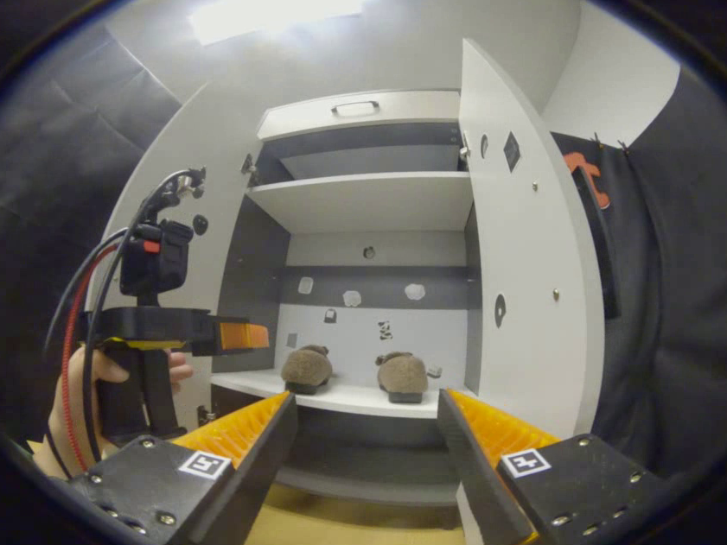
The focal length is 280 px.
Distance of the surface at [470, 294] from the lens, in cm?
60.0 cm.

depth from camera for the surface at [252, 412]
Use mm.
113 mm.

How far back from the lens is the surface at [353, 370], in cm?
64.3 cm.

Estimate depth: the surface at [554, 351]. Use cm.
15.1 cm.

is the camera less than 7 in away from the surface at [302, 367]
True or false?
False.

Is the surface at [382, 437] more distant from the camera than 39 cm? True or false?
True.

